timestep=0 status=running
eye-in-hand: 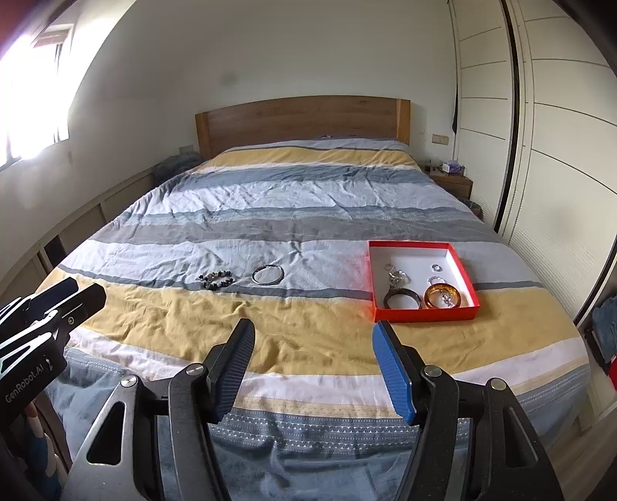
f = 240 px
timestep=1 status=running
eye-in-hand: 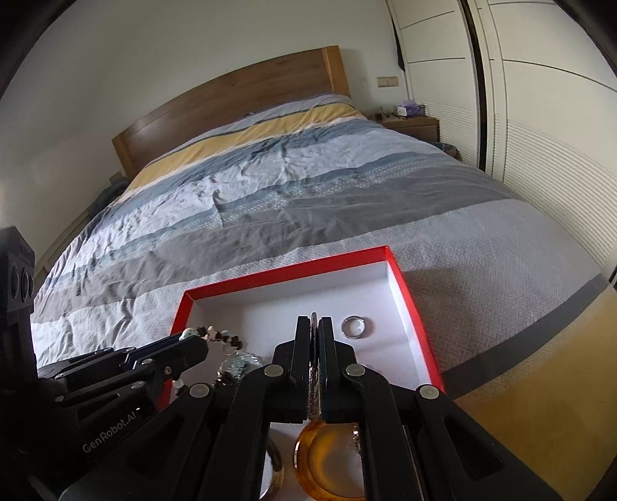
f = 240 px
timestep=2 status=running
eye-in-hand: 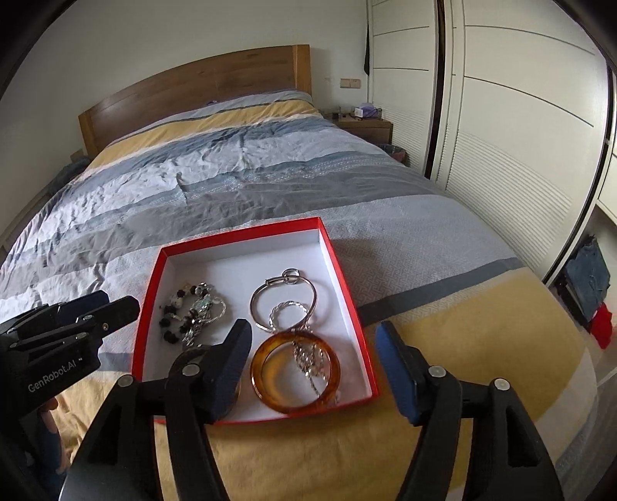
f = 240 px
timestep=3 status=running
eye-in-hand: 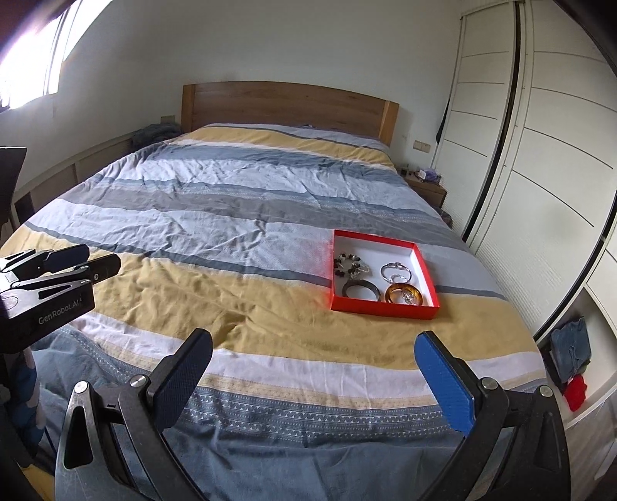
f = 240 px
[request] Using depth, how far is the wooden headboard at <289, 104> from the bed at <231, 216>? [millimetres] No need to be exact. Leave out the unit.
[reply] 1532
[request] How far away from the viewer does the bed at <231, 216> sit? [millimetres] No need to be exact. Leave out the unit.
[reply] 591
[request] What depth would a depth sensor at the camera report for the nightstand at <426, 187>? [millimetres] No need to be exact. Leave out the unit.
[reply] 1702
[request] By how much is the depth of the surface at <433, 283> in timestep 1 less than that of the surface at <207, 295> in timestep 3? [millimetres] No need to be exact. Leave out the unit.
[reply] 181
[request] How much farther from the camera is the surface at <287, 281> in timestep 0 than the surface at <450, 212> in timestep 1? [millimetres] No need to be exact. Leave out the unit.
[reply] 224
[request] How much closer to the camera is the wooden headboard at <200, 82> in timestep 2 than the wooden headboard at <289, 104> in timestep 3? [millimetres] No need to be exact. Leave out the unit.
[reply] 468
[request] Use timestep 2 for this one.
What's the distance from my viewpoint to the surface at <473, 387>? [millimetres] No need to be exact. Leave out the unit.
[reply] 64
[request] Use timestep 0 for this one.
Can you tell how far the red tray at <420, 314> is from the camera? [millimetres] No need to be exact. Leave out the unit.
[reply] 372
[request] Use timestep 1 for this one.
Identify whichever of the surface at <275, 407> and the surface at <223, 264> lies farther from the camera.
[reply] surface at <223, 264>
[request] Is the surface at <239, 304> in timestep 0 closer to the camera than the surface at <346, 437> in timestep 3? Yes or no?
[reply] no
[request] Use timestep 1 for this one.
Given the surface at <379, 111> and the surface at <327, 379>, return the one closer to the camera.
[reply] surface at <327, 379>
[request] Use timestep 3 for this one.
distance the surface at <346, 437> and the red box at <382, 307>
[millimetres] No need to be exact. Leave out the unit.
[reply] 224
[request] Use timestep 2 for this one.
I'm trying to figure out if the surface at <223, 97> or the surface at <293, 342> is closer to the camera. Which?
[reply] surface at <293, 342>
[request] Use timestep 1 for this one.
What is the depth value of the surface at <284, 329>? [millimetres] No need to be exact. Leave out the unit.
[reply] 205
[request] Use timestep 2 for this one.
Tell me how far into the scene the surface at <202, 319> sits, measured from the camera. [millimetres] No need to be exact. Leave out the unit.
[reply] 224
